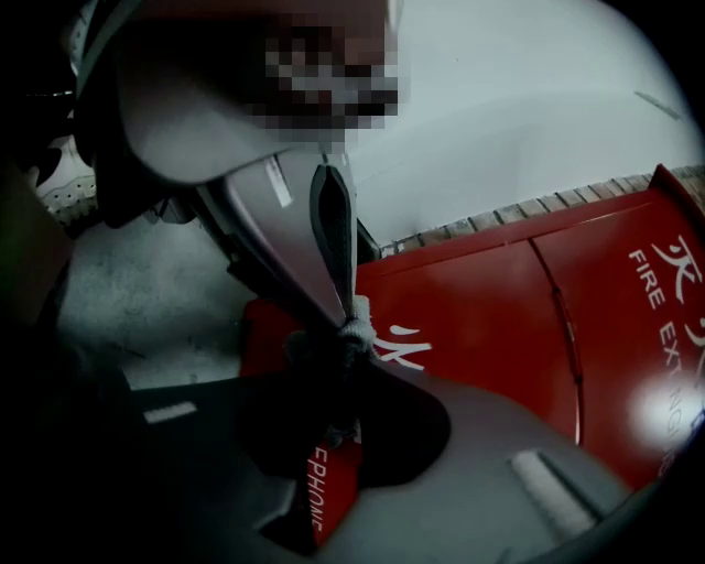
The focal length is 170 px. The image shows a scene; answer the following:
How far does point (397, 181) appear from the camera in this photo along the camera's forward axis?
0.912 ft

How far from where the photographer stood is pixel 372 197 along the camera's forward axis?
1.026 feet

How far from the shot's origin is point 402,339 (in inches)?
3.96

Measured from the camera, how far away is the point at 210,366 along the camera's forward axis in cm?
17.6

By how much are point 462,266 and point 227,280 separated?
304mm

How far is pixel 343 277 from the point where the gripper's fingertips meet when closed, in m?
0.054

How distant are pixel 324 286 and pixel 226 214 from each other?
0.190ft

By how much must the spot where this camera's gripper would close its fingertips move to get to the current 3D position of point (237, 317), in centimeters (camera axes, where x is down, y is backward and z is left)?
(1.2, -12.6, 17.2)

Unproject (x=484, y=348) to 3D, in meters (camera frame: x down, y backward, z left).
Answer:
(0.039, -0.072, -0.073)

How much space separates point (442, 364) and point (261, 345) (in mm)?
188

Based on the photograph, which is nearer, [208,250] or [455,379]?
[455,379]

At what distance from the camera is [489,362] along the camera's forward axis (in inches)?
2.64

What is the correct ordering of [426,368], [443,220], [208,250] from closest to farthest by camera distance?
1. [426,368]
2. [208,250]
3. [443,220]

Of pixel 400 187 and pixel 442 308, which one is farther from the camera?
pixel 400 187

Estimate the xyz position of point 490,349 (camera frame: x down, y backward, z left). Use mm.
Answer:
(39, -70, -75)

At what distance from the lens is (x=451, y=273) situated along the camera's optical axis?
102mm

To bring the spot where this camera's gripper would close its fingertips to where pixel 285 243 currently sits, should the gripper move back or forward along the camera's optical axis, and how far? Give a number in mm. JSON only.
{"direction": "back", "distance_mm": 51}

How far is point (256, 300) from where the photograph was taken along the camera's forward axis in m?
0.235

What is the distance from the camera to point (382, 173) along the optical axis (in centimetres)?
26.8

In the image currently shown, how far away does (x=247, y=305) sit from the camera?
0.806ft

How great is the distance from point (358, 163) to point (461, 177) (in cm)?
19.3

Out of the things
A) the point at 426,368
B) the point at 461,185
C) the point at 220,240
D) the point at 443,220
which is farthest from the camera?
the point at 443,220

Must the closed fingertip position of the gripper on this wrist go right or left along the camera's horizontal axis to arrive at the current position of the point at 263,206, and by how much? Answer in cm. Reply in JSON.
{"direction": "left", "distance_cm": 1.8}

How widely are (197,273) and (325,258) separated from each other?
240mm

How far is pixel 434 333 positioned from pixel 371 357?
0.133ft

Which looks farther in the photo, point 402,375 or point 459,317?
point 459,317

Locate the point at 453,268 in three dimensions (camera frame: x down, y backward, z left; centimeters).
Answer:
(-0.6, -10.3, -7.0)
